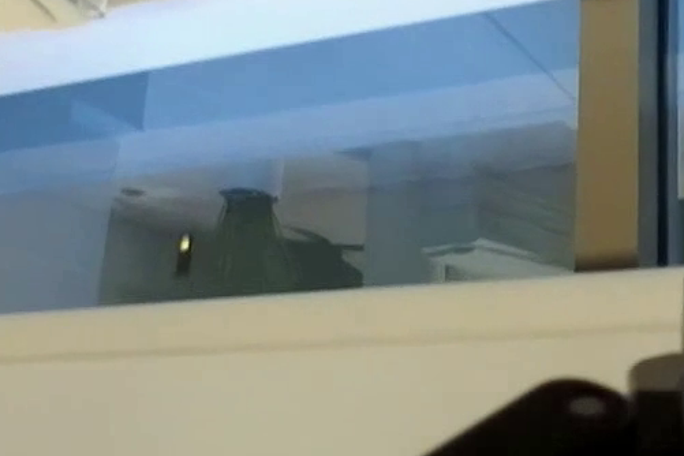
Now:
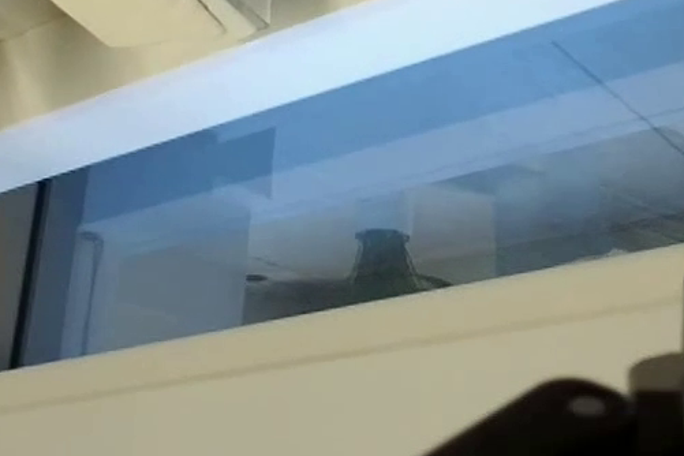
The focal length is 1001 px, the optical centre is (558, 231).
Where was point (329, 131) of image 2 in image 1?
[190, 95]
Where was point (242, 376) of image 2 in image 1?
[69, 361]
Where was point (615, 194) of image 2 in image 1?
[486, 182]
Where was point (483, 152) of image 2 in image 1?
[353, 131]
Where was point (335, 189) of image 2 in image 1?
[196, 151]
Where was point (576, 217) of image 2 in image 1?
[447, 201]
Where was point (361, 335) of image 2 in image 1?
[196, 332]
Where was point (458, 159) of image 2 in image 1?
[326, 135]
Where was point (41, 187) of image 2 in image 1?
out of view
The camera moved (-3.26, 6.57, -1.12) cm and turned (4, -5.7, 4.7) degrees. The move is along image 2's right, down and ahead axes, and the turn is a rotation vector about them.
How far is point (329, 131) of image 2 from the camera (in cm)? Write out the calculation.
Same point in image 1: (190, 95)
Lens distortion: small
Corrected for the turn = (190, 95) rotated by (-4, 5.7, -4.7) degrees = (295, 194)
Shift in y = 194 - 131 = 63 px
Pixels from centre = 194 - 231 = -37 px
Depth = (focal length × move down - pixels from centre × move ahead) / shift = (1001 × 6.57 - (-37) × (-1.12)) / 63 = (6576.57 - 41.44) / 63 = 6535.13 / 63 = 103.7 cm
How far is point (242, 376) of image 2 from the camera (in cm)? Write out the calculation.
Same point in image 1: (69, 361)
Lens distortion: small
Corrected for the turn = (69, 361) rotated by (-4, 5.7, -4.7) degrees = (196, 461)
Shift in y = 461 - 376 = 85 px
Pixels from centre = 461 - 231 = 230 px
Depth = (focal length × move down - pixels from centre × move ahead) / shift = (1001 × 6.57 - 230 × (-1.12)) / 85 = (6576.57 - (-257.6)) / 85 = 6834.17 / 85 = 80.4 cm
